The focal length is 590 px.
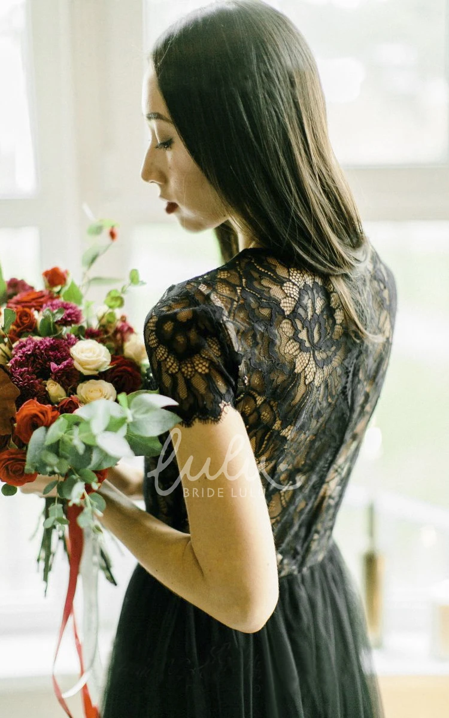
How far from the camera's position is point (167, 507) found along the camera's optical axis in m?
0.84

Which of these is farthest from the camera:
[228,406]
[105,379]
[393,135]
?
[393,135]

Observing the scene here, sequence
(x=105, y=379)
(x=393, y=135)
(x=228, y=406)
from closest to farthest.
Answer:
1. (x=228, y=406)
2. (x=105, y=379)
3. (x=393, y=135)

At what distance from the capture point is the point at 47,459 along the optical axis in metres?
0.63

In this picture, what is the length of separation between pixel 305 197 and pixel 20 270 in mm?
854

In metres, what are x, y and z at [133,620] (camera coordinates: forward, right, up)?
(0.90, -0.14, -0.40)

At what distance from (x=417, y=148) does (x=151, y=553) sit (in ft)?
3.47

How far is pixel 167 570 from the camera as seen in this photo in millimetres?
709

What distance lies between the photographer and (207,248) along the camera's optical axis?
1.41 metres

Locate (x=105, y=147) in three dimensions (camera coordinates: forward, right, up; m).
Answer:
(1.29, -0.26, 0.46)

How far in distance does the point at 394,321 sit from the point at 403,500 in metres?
0.79

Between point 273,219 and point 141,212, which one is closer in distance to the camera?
point 273,219

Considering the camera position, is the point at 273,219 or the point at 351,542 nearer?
the point at 273,219

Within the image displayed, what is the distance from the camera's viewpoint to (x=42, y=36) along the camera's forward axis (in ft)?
4.05

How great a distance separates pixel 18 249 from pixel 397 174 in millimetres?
876

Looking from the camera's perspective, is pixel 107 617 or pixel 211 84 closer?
pixel 211 84

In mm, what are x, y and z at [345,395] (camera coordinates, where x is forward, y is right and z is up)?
(786, 161, -49)

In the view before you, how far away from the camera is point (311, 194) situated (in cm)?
74

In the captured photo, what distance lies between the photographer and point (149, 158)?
82 centimetres

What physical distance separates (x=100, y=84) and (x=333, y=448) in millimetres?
938

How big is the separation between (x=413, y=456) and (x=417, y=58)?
926 millimetres

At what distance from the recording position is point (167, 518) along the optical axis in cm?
85

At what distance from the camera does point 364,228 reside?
4.54 ft
